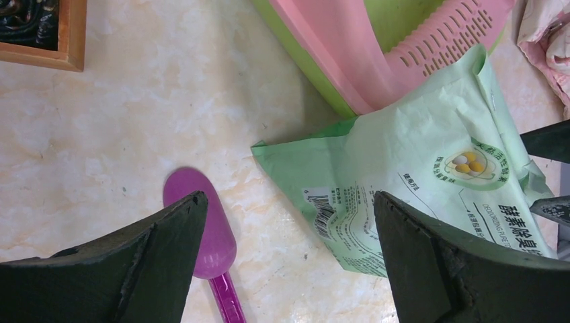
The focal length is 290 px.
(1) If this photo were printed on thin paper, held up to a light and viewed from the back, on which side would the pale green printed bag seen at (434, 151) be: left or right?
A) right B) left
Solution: B)
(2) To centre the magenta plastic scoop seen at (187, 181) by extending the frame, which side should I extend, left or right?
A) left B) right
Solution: A)
